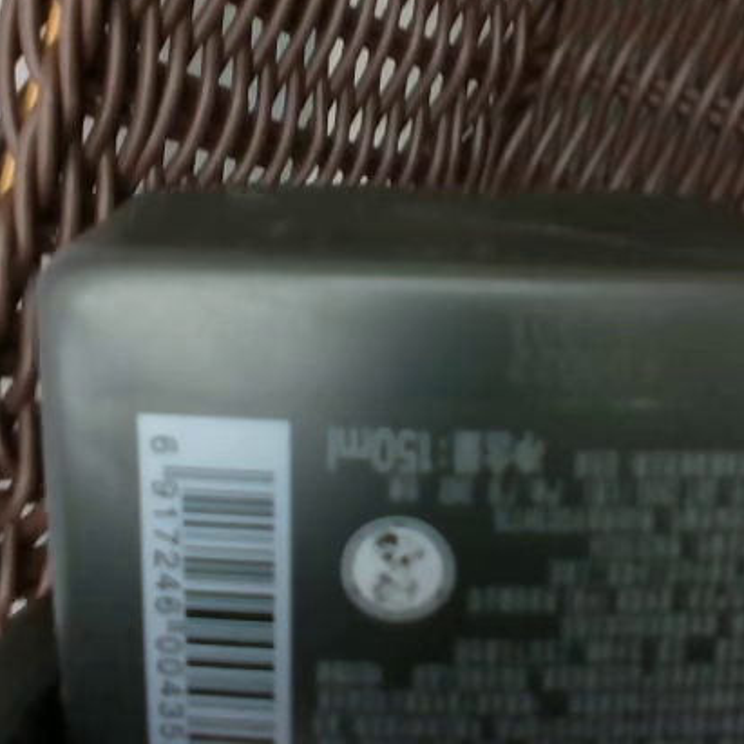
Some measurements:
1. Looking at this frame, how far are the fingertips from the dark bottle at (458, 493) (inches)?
~2 in.
